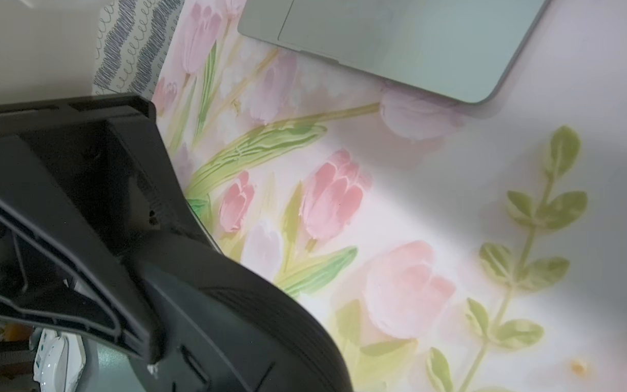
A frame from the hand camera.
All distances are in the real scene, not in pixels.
point-to-point distance the spot at <379, 104>–the spot at <609, 179>	14.6 cm
viewer distance to the spot at <609, 179>	19.3 cm
true distance the spot at <389, 325> to the spot at <52, 189>	21.9 cm
